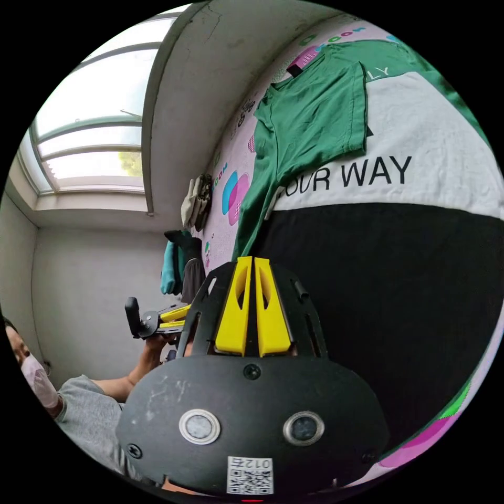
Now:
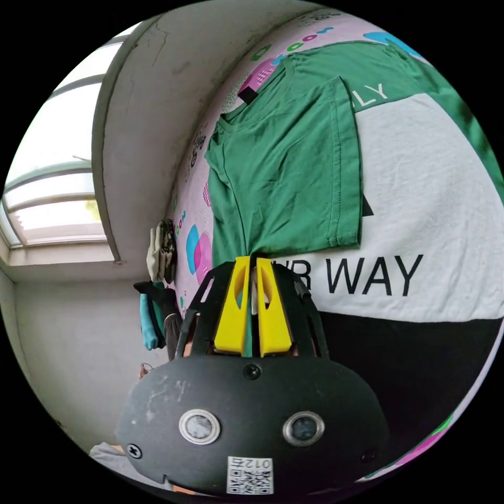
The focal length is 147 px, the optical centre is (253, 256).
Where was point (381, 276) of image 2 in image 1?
[381, 171]
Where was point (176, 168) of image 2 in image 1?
[222, 130]
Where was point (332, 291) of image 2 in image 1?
[346, 185]
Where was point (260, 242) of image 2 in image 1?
[291, 162]
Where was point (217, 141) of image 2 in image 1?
[266, 103]
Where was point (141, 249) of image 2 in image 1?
[175, 204]
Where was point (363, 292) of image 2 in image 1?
[369, 183]
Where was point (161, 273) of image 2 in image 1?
[193, 219]
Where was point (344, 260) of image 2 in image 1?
[354, 163]
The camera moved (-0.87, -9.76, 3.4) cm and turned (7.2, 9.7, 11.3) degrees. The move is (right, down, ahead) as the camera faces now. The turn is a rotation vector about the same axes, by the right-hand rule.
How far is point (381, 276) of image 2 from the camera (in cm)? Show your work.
In image 1: (381, 171)
Lens distortion: too large to triangulate
Depth ≈ 8.0 cm
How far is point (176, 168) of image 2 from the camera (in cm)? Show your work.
In image 1: (222, 130)
Lens distortion: too large to triangulate
Depth ≈ 57.1 cm
